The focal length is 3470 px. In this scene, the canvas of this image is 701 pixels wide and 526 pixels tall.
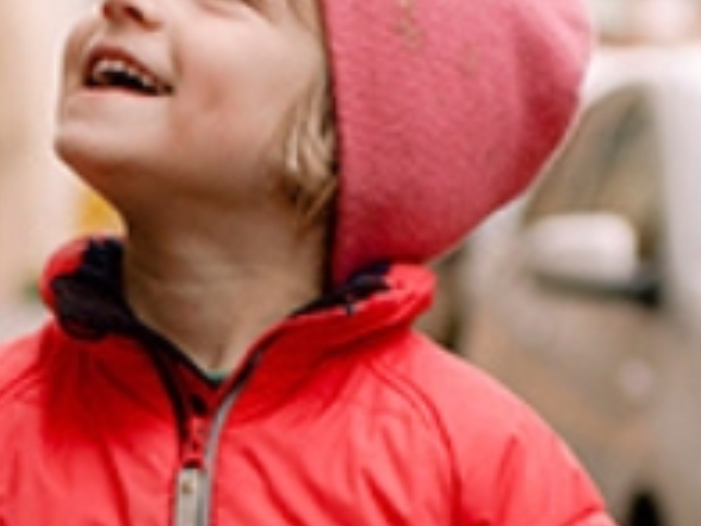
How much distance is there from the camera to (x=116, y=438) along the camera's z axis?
2.28 m

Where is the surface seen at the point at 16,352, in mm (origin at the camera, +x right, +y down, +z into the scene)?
(-232, 62, 2406)

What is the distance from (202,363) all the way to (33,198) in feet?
178

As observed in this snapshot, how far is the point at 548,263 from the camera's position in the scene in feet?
24.1

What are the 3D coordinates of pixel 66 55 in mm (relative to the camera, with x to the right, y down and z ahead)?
(-187, -137, 2284)

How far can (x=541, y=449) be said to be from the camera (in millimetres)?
2288

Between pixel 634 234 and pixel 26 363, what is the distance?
5.85 meters

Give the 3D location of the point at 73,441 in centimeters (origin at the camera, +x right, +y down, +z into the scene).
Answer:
(-18, 12, 229)

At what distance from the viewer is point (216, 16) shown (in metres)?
2.29

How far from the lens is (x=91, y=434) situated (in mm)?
2290

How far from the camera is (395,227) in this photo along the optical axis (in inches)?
91.5

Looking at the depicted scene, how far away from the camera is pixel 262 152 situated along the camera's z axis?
90.0 inches

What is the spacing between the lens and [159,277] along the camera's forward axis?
7.79ft

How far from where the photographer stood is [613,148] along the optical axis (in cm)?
884
